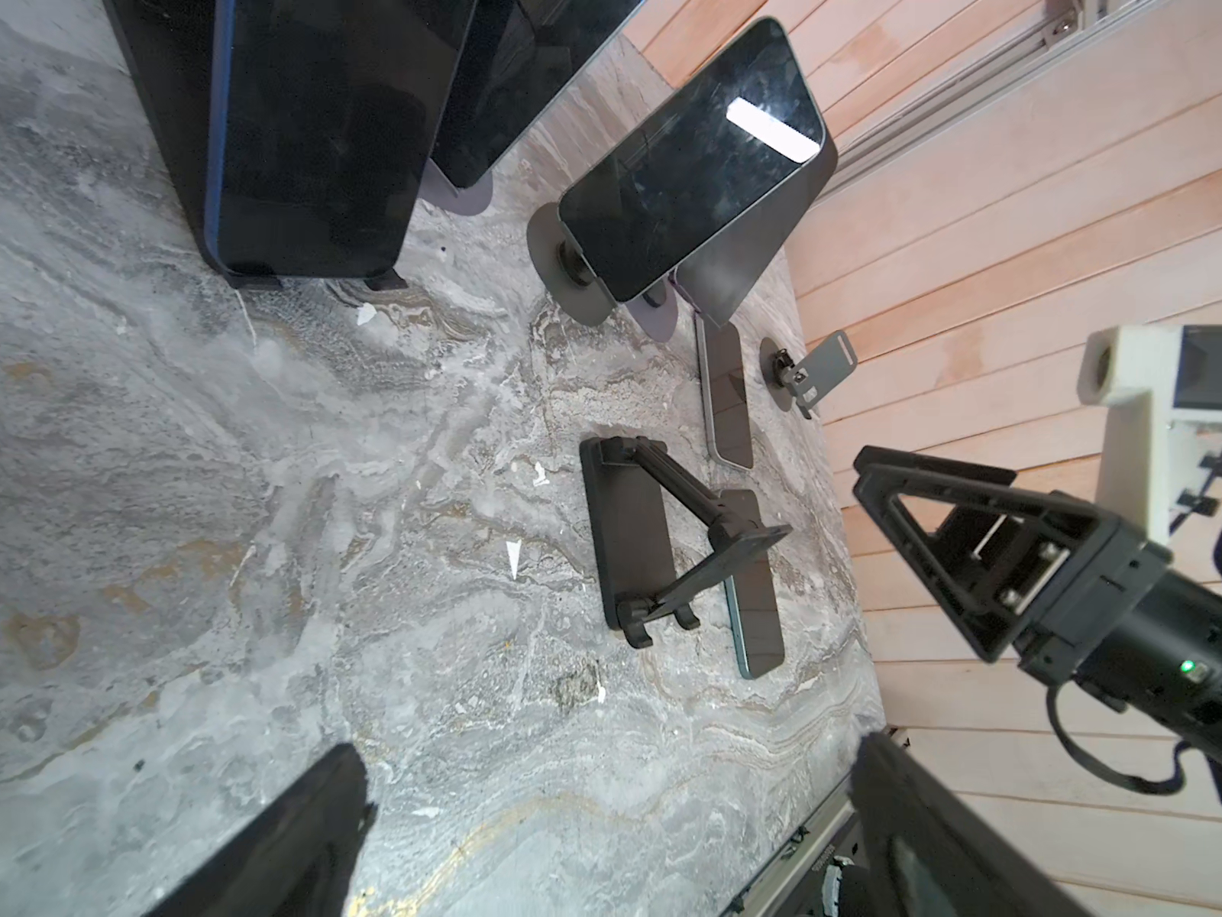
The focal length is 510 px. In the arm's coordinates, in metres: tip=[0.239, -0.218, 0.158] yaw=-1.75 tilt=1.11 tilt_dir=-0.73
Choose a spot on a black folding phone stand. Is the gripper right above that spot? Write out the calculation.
Black folding phone stand: pixel (630, 466)
Going straight down, the gripper lands at: (308, 741)
Error right in the image ≈ 0.170 m
Error up in the image ≈ 0.150 m
Image right, in the arm's axes = (cos(yaw), sin(yaw)) = (cos(-1.75), sin(-1.75)) = (-0.178, -0.984)
Image up, in the arm's axes = (-sin(yaw), cos(yaw)) = (0.984, -0.178)
Move = error right · image right + error up · image up = 0.170 · (-0.178, -0.984) + 0.150 · (0.984, -0.178) = (0.117, -0.194) m
New position = tip + move = (0.239, -0.218) + (0.117, -0.194) = (0.356, -0.412) m
Length of the move = √(0.117² + (-0.194)²) = 0.227 m
Lined up (within 0.02 m)? 0.227 ≥ 0.02, so no
